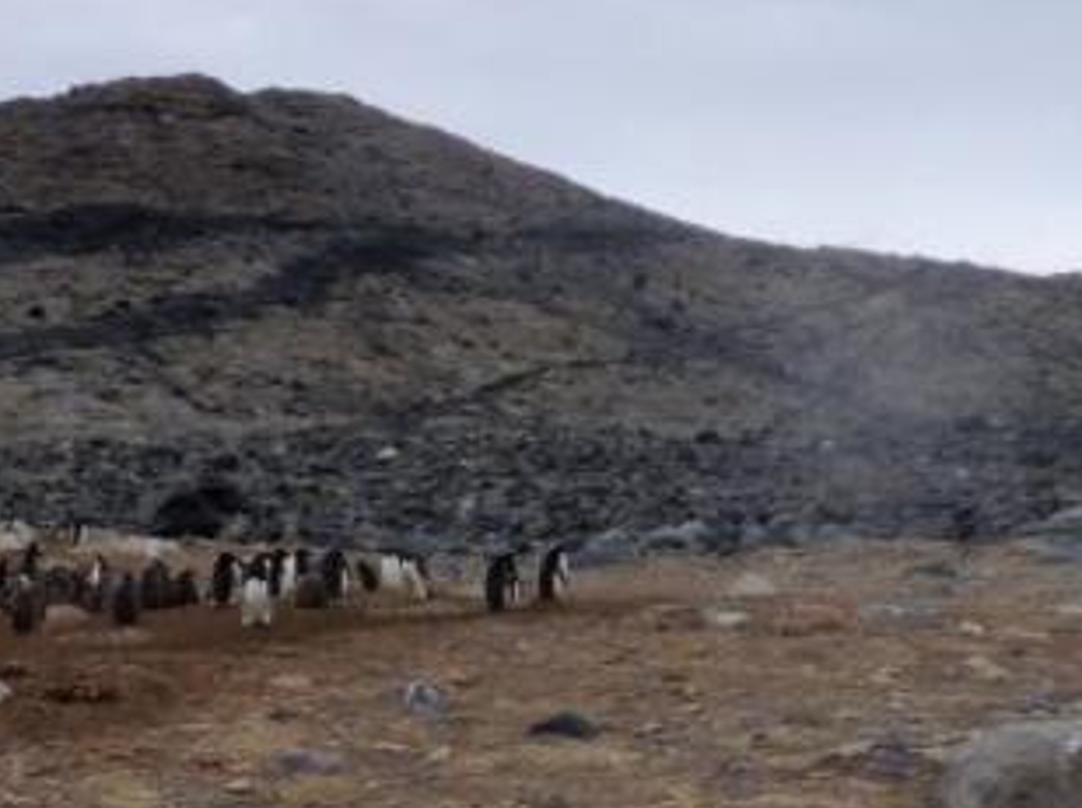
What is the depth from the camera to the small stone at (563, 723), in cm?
929.7
